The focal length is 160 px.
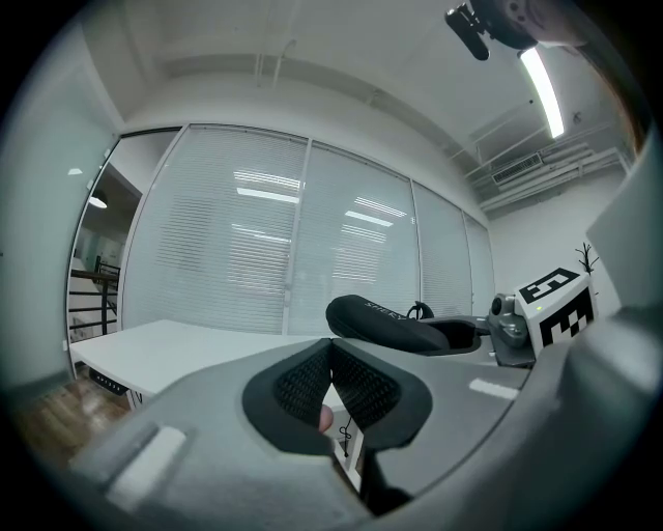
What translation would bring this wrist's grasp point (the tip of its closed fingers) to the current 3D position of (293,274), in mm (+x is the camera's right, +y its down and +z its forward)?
(-247, 11, 825)

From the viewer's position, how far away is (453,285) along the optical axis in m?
1.51

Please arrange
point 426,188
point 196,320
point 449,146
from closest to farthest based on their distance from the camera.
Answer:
point 196,320, point 426,188, point 449,146

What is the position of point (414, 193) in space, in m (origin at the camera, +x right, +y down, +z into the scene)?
(0.896, -0.771, 1.512)

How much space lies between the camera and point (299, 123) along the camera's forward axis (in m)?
1.16

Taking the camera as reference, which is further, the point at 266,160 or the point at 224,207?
the point at 266,160

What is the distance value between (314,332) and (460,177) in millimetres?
3426

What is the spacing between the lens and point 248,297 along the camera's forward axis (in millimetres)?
824

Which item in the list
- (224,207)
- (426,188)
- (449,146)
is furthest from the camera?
(449,146)

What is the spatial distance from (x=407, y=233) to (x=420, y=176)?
0.93m

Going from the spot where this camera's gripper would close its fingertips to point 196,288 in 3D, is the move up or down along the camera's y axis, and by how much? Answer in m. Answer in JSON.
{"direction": "down", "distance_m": 0.089}

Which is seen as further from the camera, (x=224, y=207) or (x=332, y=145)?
(x=332, y=145)

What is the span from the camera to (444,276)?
1.47 metres

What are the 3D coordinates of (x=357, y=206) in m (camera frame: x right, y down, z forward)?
(0.200, -0.454, 1.194)

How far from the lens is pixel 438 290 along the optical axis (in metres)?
1.40

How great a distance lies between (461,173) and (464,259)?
1.93 m

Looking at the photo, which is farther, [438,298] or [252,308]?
[438,298]

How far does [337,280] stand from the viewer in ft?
3.38

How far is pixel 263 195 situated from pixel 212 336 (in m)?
0.88

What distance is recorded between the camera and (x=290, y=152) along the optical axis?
1.07m

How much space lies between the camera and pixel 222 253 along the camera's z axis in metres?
0.80

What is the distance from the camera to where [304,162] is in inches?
42.87

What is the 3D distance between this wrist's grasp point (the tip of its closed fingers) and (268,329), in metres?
0.88

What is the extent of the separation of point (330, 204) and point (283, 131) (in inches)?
31.16

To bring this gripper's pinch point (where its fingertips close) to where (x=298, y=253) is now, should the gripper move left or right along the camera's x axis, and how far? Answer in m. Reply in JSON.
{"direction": "left", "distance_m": 0.222}

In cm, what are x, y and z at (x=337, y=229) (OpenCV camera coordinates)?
(3.1, -24.3, 109.3)

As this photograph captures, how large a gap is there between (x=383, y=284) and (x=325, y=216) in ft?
2.20
